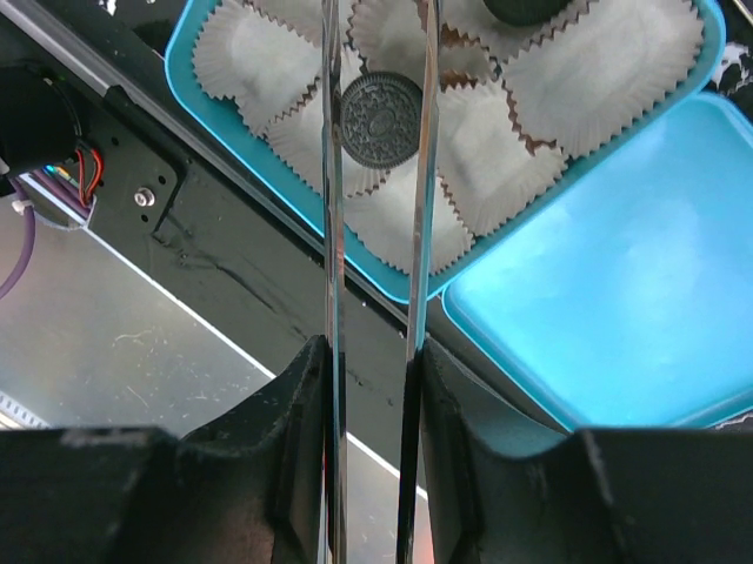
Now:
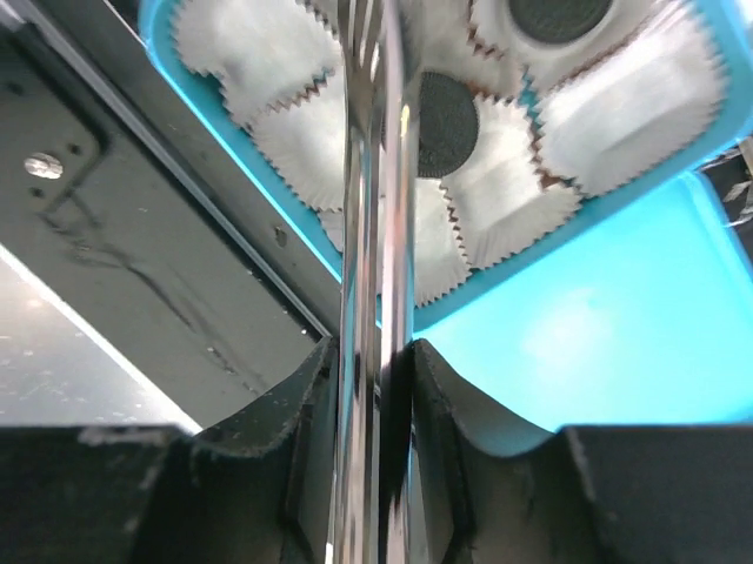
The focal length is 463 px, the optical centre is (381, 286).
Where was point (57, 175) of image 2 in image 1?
[152, 202]
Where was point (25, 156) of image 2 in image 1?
[133, 192]
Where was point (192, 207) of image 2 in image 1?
[254, 210]
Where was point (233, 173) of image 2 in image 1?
hidden
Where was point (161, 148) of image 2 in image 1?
[224, 165]
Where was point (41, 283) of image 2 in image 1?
[162, 287]
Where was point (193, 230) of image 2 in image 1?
[259, 230]
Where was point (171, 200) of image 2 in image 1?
[237, 207]
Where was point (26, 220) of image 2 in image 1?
[142, 239]
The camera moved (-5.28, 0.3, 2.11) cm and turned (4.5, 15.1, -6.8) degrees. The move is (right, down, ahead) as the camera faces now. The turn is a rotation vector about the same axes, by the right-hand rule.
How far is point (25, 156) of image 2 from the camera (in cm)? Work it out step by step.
Match in image 1: (133, 192)
Lens distortion: small
Corrected for the turn = (133, 192) rotated by (-4.5, -15.1, 6.8) degrees = (-33, 172)
Shift in x = -33 − 25 = -58 px
Pixels from centre = -33 − 381 = -414 px
Depth = (focal length × move right − pixels from centre × move ahead) / shift = (463 × (-5.28) − (-414) × 2.11) / (-58) = (-2444.64 − (-873.54)) / (-58) = -1571.1 / (-58) = 27.1 cm
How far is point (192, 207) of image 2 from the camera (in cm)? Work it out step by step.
Match in image 1: (254, 210)
Lens distortion: small
Corrected for the turn = (254, 210) rotated by (-4.5, -15.1, 6.8) degrees = (121, 217)
Shift in x = 121 − 192 = -71 px
Pixels from centre = 121 − 381 = -260 px
Depth = (focal length × move right − pixels from centre × move ahead) / shift = (463 × (-5.28) − (-260) × 2.11) / (-71) = (-2444.64 − (-548.6)) / (-71) = -1896.04 / (-71) = 26.7 cm
